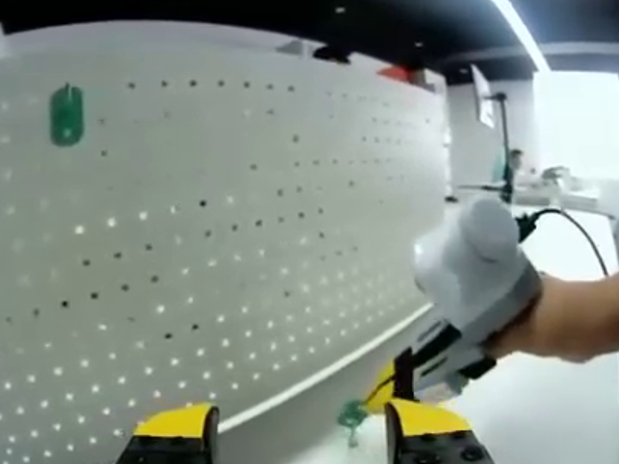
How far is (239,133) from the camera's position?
272 millimetres

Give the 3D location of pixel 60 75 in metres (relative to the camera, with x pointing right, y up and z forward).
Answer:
(-0.179, 0.119, 0.165)

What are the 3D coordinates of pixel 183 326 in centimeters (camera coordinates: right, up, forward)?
(-10.7, -8.0, 25.4)

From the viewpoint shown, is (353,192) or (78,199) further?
(353,192)

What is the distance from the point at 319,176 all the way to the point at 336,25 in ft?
11.21

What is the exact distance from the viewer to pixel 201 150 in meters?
0.25

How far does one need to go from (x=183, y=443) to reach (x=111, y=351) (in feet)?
0.62

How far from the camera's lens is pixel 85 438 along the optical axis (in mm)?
191

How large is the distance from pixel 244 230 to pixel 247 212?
0.054 feet

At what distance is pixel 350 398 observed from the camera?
1.084 feet

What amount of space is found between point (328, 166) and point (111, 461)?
37.7 centimetres

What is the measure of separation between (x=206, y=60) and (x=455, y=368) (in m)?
0.30

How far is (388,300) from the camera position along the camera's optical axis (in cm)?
44.8

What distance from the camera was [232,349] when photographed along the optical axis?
28.8 cm

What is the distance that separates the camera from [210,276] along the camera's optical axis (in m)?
0.27

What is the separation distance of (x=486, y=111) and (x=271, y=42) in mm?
2159

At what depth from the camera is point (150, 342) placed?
23.5 centimetres

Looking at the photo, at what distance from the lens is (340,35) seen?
3189 mm

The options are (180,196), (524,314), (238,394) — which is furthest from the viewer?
(238,394)

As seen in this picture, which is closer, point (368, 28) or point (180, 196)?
point (180, 196)

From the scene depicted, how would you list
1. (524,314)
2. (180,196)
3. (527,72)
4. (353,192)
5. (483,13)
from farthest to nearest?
(527,72) > (483,13) > (353,192) > (180,196) > (524,314)

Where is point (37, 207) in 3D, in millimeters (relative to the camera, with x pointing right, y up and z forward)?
(-190, 21, 169)

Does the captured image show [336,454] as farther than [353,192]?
No
